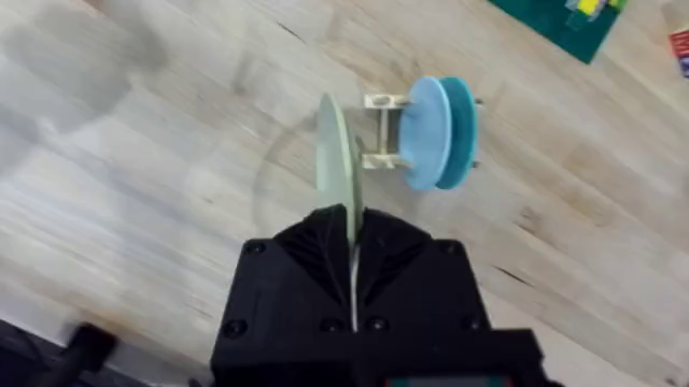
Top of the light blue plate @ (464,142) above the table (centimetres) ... 11.6
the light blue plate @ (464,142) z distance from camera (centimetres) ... 35.9
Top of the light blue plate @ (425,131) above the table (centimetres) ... 11.5
